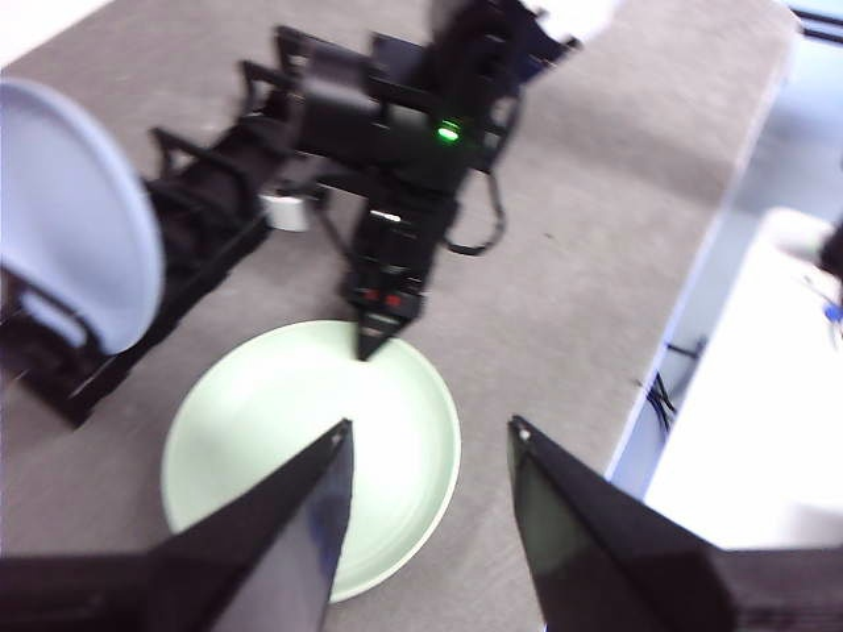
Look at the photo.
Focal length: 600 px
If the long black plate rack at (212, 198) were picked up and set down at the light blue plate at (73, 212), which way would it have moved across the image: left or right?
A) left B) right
A)
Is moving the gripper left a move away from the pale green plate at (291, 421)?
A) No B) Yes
A)
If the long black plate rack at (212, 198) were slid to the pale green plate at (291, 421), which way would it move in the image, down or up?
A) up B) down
B)
